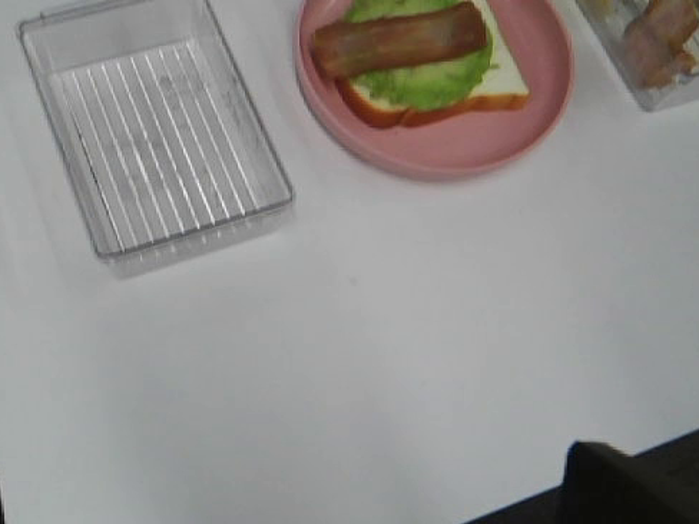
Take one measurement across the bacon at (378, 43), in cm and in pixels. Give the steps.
Actual span ~ 13.0 cm
Opposite edges: (312, 54), (485, 26)
Apparent span = sqrt((485 - 312)**2 + (54 - 26)**2) = 175 px
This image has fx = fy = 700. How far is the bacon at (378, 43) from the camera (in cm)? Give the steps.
Distance = focal length * actual span / apparent span = 700 * 13.0 / 175 = 52.0 cm
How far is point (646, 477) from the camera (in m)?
0.10
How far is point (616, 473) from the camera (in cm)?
10.5
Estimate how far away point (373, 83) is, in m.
0.51
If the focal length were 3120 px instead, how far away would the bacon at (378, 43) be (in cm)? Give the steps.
Distance = focal length * actual span / apparent span = 3120 * 13.0 / 175 = 231.8 cm
